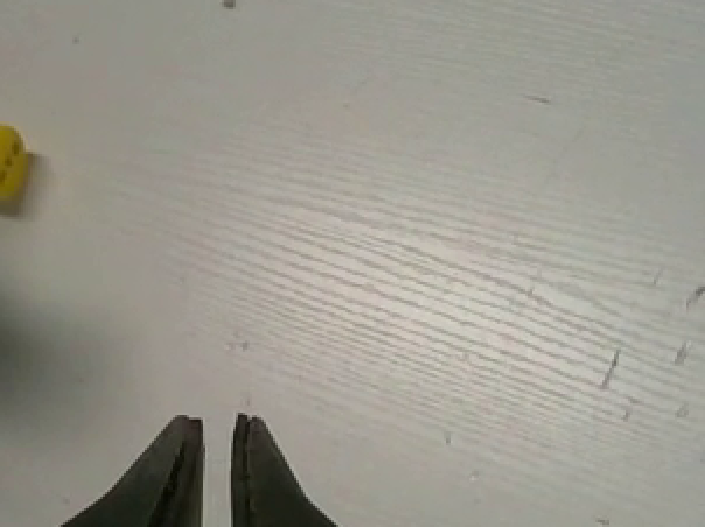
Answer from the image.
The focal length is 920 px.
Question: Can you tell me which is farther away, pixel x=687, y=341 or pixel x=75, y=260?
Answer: pixel x=75, y=260

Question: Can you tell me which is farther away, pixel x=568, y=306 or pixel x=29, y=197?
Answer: pixel x=29, y=197

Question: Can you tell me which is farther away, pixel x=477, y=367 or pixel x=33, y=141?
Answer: pixel x=33, y=141

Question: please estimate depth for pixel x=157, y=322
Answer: Estimated at 38.8cm.

